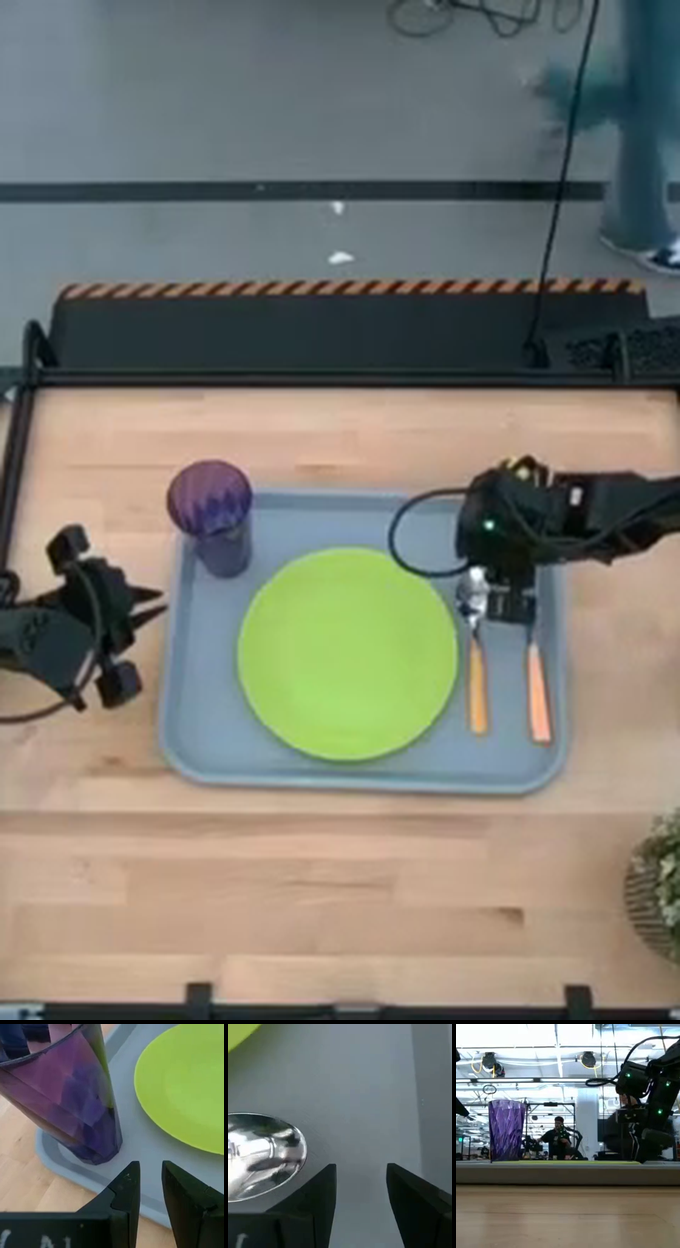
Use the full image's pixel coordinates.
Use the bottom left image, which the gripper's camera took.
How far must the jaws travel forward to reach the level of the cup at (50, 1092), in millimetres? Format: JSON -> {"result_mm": 29}
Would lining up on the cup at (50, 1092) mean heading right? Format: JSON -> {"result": false}
